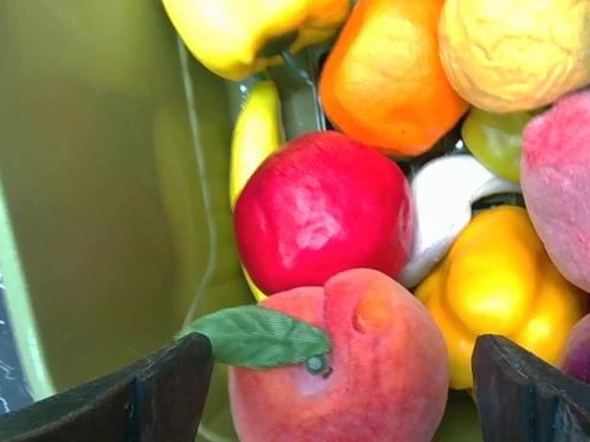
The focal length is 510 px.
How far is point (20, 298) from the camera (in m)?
0.139
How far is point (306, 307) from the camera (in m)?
0.157
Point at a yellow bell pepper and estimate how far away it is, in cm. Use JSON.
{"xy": [494, 290], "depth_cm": 18.0}
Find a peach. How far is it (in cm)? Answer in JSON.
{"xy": [336, 428], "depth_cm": 14.2}
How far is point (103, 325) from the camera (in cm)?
16.6
